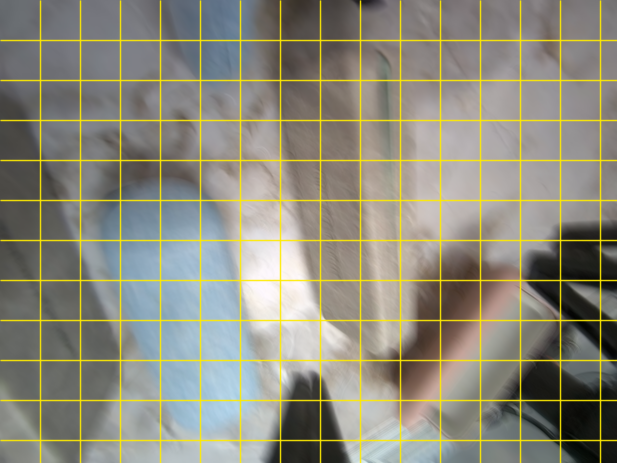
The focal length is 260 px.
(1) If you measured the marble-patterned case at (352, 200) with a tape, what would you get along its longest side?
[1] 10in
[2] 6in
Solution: 2
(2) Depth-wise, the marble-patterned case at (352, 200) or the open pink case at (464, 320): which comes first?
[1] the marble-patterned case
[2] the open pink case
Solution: 1
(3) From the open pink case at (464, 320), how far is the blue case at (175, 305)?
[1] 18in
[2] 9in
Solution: 2
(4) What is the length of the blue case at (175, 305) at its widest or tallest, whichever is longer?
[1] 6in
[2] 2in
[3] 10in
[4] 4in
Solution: 1
